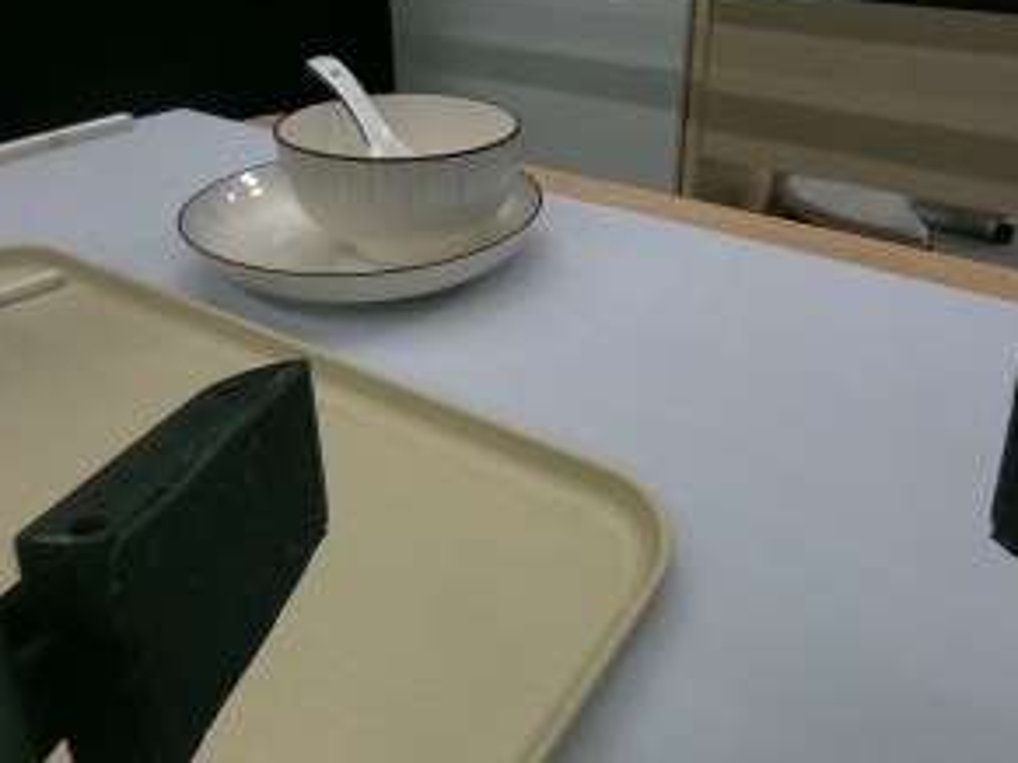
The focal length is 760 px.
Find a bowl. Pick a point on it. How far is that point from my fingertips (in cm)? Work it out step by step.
Where the fingertips would meet: at (653, 386), depth ≈ 11.2 cm
Bowl: at (400, 208), depth ≈ 33.5 cm
Forward = object depth - fingertip depth = 33.5 - 11.2 = 22.3 cm
Right of the fingertips ≈ -9.4 cm
Down from the fingertips ≈ -6.5 cm
Straight-line distance = sqrt(forward^2 + right^2 + down^2) = sqrt(22.3^2 + (-9.4)^2 + (-6.5)^2) = 25.1 cm
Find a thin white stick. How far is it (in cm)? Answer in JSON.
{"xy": [29, 285], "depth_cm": 35.0}
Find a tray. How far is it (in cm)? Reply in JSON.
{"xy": [488, 565], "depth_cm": 22.2}
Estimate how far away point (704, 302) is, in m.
0.37
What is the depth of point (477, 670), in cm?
19.3
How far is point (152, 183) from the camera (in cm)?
49.0
